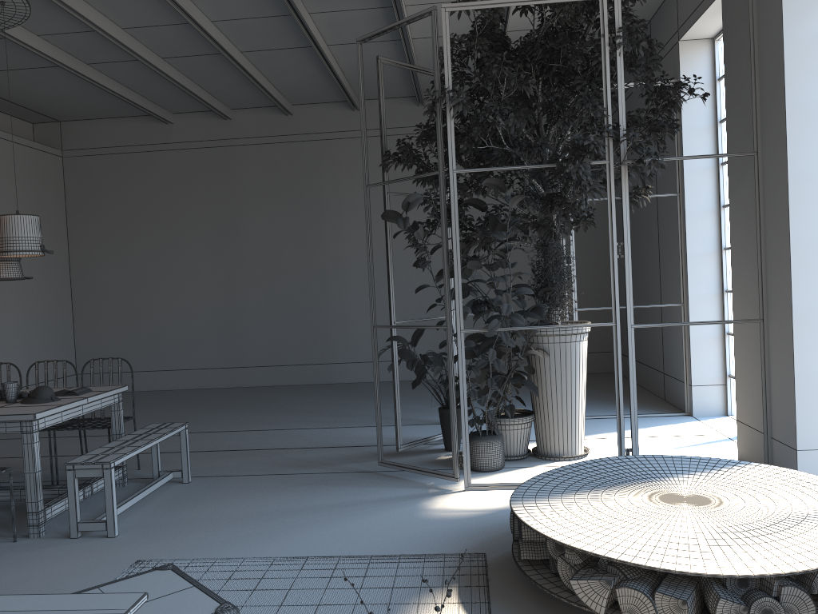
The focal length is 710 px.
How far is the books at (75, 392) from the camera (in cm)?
525.9
